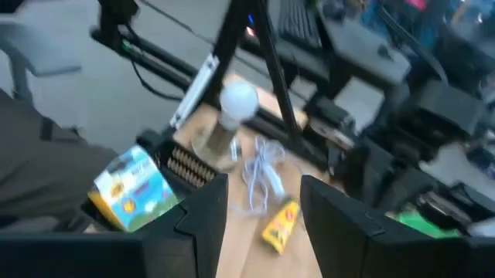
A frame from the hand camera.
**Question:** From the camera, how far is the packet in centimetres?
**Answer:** 28.1 cm

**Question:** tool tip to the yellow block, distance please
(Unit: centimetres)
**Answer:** 30.8 cm

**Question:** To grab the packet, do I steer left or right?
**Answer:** Left

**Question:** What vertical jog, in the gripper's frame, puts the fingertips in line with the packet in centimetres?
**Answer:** Down by 9.5 cm

